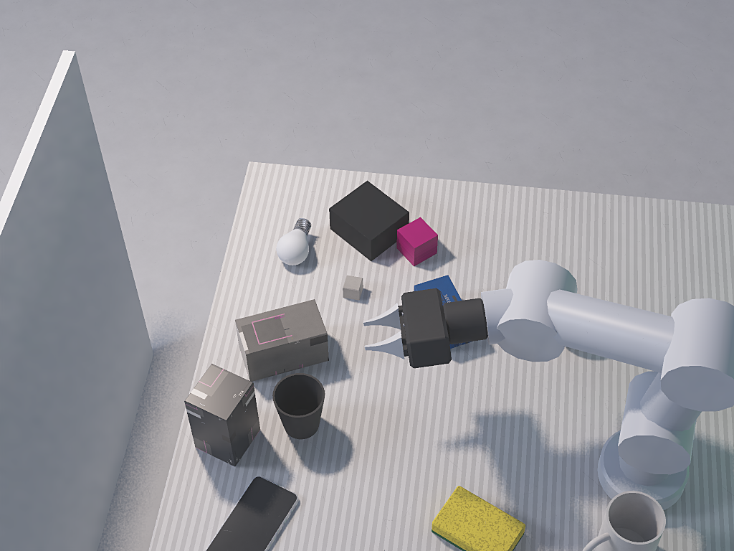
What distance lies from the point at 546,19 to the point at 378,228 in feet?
5.22

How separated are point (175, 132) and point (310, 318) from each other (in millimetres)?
1393

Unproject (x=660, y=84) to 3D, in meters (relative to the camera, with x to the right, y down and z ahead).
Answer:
(0.765, -0.498, 3.183)

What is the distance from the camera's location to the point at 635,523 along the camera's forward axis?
5.472ft

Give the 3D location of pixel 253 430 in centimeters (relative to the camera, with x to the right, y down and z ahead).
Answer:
(-16.4, 22.4, 176.7)

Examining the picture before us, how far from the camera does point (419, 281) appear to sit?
1.96 metres

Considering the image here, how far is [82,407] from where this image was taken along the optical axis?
220.6 cm

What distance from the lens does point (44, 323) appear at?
196.5 cm

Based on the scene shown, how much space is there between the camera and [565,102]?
314.4cm

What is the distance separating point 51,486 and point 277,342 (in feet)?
1.83

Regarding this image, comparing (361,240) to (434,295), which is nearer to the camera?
(434,295)

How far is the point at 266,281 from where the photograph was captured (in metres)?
1.96

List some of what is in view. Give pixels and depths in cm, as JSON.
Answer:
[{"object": "cup", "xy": [299, 402], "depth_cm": 180.0}, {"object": "bulb", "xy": [294, 243], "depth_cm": 194.5}]

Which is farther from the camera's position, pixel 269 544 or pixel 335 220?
pixel 335 220

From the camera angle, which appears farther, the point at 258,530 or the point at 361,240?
the point at 361,240

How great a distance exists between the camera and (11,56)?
3.27 meters

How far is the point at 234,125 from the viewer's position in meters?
3.10

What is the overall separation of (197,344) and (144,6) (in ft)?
3.82
